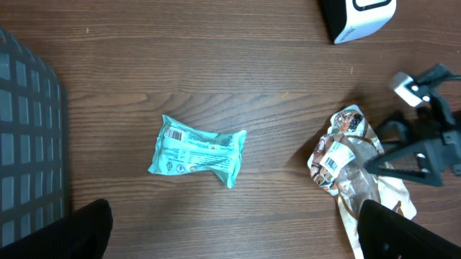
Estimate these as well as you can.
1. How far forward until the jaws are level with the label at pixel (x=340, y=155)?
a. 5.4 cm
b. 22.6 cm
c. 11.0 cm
b
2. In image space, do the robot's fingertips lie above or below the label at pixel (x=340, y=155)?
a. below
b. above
a
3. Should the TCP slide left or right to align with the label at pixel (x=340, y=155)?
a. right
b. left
a
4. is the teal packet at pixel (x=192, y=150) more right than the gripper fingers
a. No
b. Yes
a
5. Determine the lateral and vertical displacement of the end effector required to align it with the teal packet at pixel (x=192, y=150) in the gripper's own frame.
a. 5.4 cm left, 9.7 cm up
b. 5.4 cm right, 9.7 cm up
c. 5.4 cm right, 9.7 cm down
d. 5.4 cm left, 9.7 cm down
d
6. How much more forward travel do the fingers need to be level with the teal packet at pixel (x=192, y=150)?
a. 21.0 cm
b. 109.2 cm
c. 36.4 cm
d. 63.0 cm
a
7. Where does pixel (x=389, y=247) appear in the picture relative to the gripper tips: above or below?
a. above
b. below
b
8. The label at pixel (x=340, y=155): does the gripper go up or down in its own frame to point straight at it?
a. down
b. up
a
